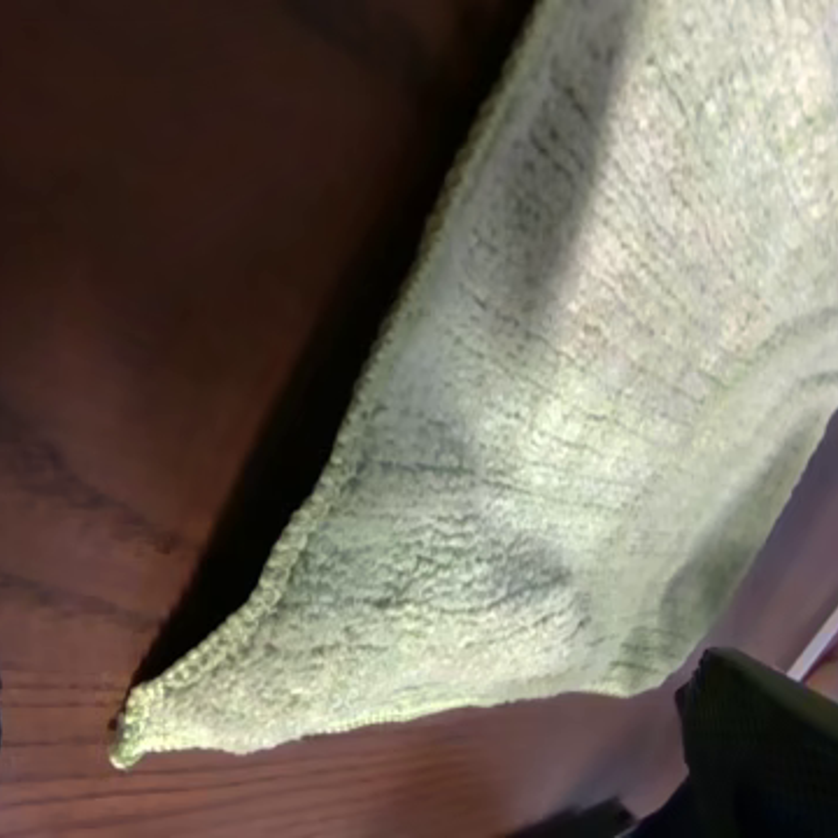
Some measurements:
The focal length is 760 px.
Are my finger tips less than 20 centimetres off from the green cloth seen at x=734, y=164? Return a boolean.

true

